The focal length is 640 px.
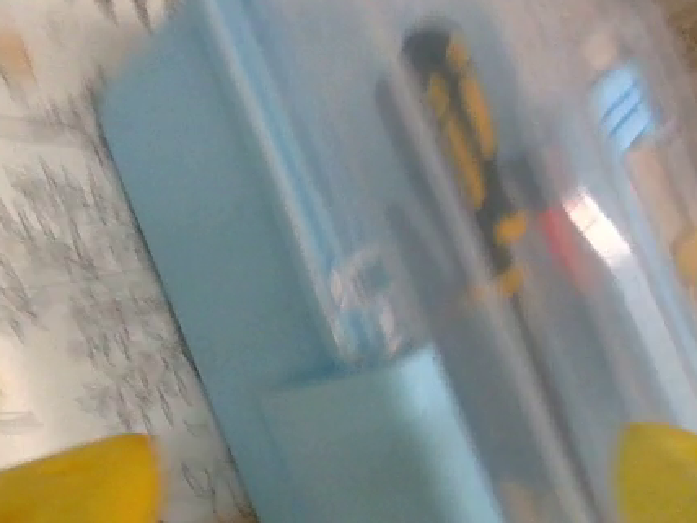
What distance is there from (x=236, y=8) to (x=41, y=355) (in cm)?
9.6

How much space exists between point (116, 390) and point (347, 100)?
0.10 m

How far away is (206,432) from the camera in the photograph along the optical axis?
18.5 cm

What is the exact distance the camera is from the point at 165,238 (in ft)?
0.59

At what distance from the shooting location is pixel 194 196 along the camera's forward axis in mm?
166

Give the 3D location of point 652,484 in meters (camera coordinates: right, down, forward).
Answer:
(0.040, 0.029, 0.082)

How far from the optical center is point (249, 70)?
141mm

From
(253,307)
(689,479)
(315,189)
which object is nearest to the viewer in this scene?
(689,479)

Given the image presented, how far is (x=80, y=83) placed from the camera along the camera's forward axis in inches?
7.37

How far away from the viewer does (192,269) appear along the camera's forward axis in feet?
0.57

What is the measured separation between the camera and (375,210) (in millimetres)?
143

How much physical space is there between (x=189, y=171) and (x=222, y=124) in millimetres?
19

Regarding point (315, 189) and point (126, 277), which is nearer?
point (315, 189)

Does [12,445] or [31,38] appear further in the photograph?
[31,38]

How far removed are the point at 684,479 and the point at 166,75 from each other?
14.1 centimetres

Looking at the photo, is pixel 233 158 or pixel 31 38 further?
pixel 31 38

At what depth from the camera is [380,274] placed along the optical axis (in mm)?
143

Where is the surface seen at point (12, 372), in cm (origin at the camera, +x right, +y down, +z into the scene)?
(-7.9, 2.6, 15.4)

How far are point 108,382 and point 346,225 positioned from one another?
78mm

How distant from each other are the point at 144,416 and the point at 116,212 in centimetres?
5.8

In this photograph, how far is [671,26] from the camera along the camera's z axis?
2.143 feet

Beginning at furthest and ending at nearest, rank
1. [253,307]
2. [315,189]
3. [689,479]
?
[253,307], [315,189], [689,479]

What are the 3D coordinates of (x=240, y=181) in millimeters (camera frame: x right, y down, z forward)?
(-26, -19, 153)
